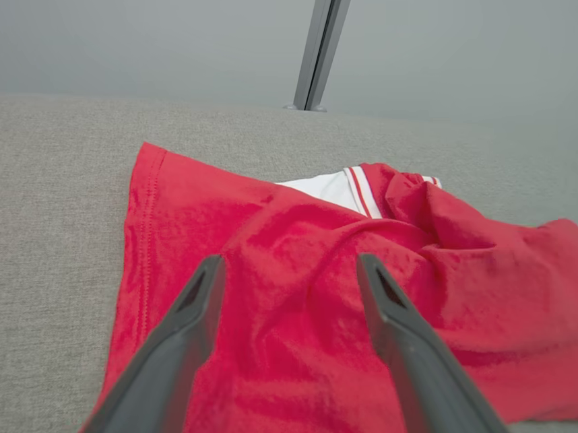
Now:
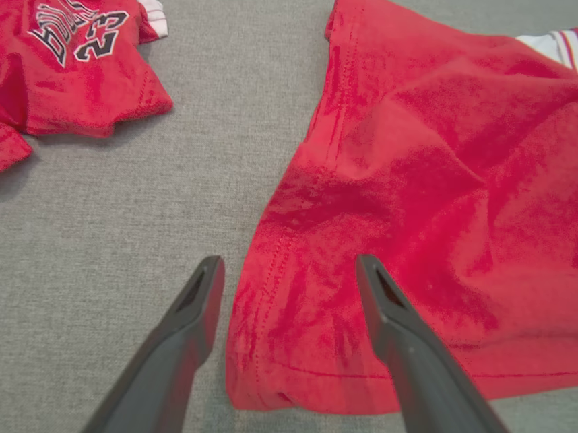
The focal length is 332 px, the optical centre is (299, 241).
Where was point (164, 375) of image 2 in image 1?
on the gripper
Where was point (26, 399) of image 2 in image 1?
out of view
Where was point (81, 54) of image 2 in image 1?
out of view
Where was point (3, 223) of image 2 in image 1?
out of view
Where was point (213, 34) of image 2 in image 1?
[2, 207]
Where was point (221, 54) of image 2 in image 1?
[5, 230]
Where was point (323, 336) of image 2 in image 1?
out of view
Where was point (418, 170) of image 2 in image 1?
hidden
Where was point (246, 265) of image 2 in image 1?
out of view
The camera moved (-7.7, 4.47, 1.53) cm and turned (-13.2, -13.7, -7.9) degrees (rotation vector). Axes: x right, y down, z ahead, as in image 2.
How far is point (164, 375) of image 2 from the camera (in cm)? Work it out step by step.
In image 1: it moves with the camera, so can't triangulate
Depth by eye: about 6.8 cm
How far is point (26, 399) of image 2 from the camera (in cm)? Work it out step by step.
In image 1: out of view, so can't triangulate
Depth by eye: about 13.4 cm
